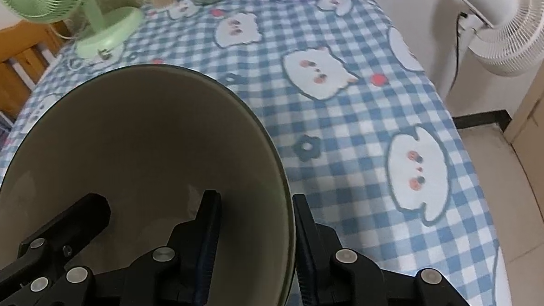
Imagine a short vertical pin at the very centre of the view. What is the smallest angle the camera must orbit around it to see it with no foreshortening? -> approximately 56°
